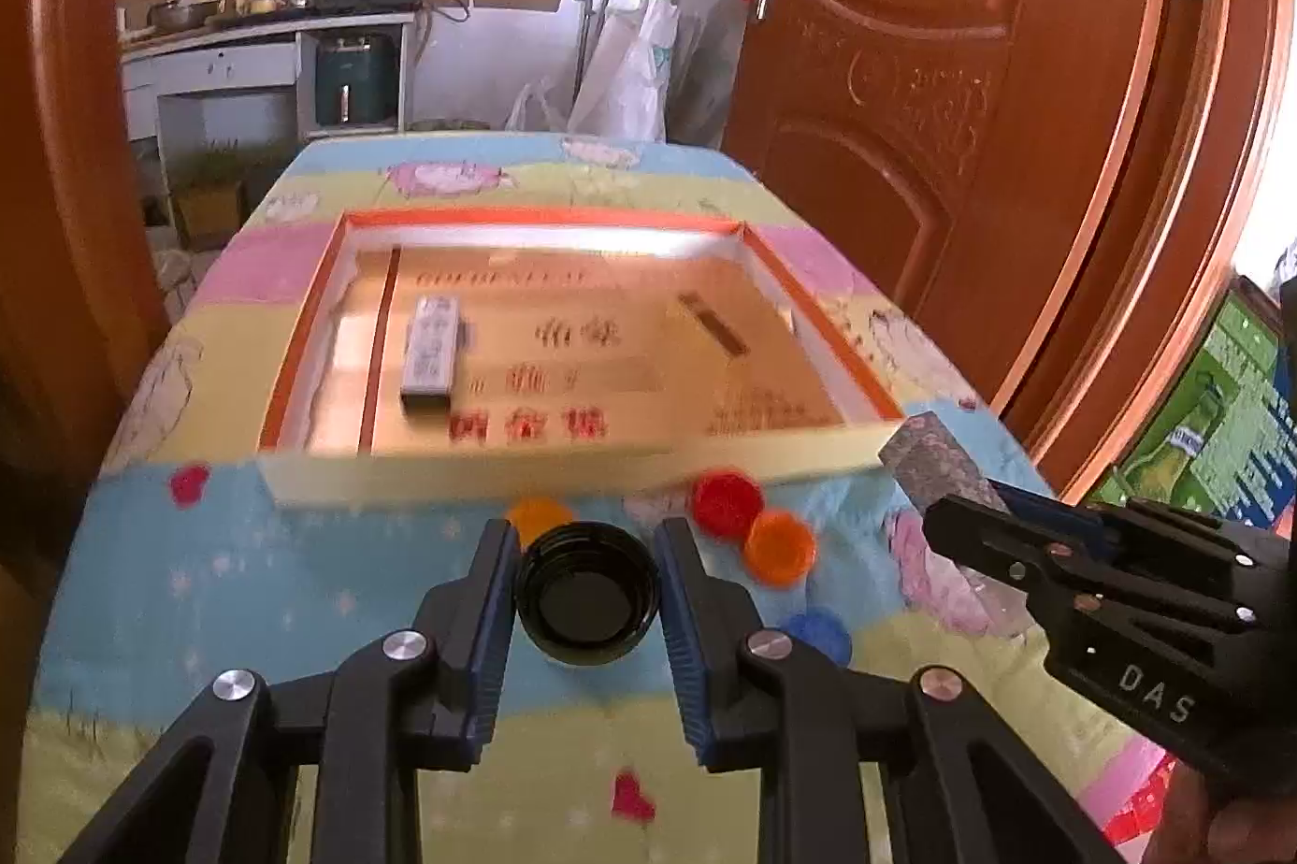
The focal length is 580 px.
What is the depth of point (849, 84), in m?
0.748
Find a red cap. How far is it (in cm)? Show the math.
Pixel: (727, 503)
Opposite edges: (694, 485), (754, 520)
Span in the image = sqrt((754 - 694)^2 + (520 - 485)^2) = 69 px
True span ≈ 3.0 cm
Depth = focal length * true span / span in the image = 580 * 3.0 / 69 = 25.2 cm
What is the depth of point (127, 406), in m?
0.237
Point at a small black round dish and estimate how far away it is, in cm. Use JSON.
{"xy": [586, 580], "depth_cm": 11.5}
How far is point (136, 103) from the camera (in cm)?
120.3
